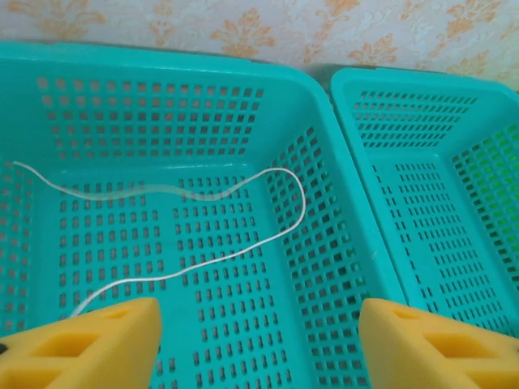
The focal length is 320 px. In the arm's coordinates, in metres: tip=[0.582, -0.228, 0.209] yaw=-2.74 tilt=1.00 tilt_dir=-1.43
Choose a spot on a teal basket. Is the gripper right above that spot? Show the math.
Teal basket: pixel (433, 138)
Spot straight below the gripper: (178, 347)
Offset right in the picture ≈ 0.290 m
Offset up in the picture ≈ 0.243 m
Picture right, in the arm's axes = (cos(yaw), sin(yaw)) = (cos(-2.74), sin(-2.74)) = (-0.920, -0.391)
Picture up, in the arm's axes = (-sin(yaw), cos(yaw)) = (0.391, -0.920)
Move = offset right × picture right + offset up × picture up = 0.290 × (-0.920, -0.391) + 0.243 × (0.391, -0.920) = (-0.172, -0.337) m
Goal = tip + move = (0.582, -0.228) + (-0.172, -0.337) = (0.410, -0.565) m
Distance to move = √((-0.172)² + (-0.337)²) = 0.378 m
Lined up (within 0.02 m)? 0.378 ≥ 0.02, so no
